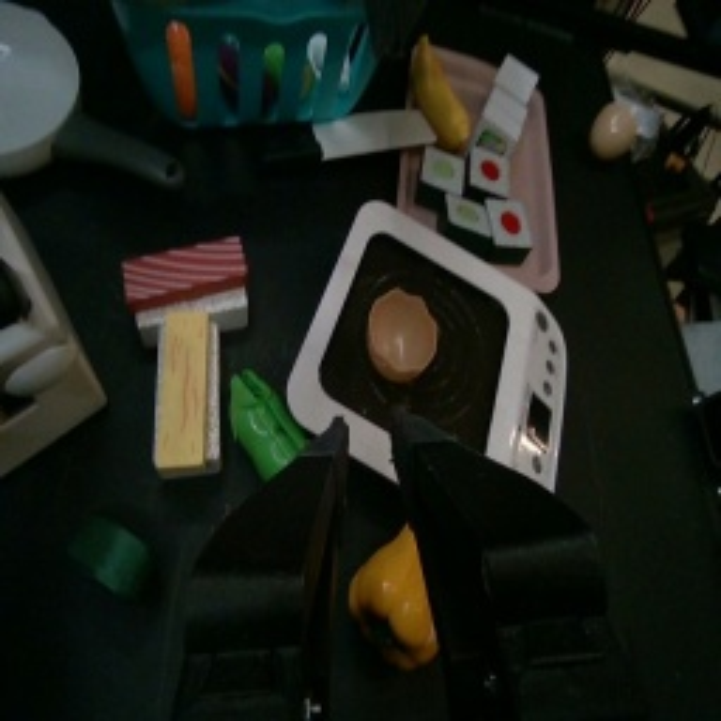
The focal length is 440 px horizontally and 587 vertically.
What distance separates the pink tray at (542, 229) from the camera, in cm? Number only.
40.0
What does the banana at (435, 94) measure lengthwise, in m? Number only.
0.092
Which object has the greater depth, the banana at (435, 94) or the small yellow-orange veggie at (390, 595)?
banana
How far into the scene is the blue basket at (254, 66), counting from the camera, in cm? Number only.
32.0
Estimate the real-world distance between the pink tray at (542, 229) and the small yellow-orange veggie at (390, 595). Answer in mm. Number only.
295
